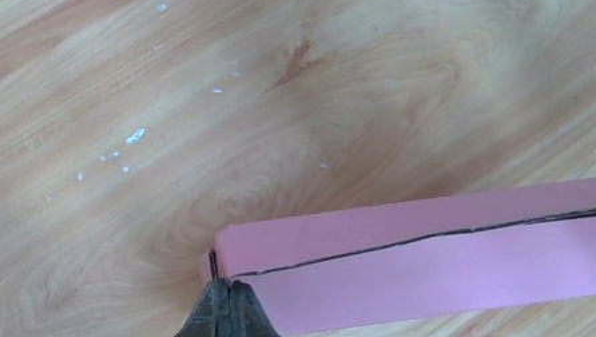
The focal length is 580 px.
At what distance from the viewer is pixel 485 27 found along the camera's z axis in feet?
0.886

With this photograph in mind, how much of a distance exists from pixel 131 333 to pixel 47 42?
12.1 centimetres

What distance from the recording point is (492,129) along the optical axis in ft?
0.871

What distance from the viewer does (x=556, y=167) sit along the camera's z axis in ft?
0.888

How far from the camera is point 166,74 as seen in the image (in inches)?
9.24

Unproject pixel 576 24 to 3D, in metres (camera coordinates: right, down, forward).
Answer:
(0.124, -0.063, 0.281)

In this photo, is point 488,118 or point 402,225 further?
point 488,118

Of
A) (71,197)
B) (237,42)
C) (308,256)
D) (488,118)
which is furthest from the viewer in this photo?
(488,118)

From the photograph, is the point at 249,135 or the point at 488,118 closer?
the point at 249,135

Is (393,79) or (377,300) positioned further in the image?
(393,79)

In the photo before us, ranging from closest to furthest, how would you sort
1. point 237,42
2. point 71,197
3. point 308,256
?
1. point 308,256
2. point 71,197
3. point 237,42

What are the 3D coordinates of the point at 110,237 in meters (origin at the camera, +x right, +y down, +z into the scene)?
(-0.075, 0.027, 0.222)

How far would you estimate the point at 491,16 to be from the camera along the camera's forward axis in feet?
0.889

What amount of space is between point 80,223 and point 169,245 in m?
0.036

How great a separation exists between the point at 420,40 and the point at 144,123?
123 mm

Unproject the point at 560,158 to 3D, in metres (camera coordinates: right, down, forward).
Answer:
(0.116, -0.004, 0.272)

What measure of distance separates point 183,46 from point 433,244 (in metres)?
0.134

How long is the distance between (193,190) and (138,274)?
0.040 metres

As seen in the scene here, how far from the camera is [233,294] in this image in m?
0.132

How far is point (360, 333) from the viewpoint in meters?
0.241

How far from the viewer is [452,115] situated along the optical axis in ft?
0.859

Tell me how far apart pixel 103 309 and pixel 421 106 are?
0.518ft

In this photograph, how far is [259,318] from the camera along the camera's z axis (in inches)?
4.48
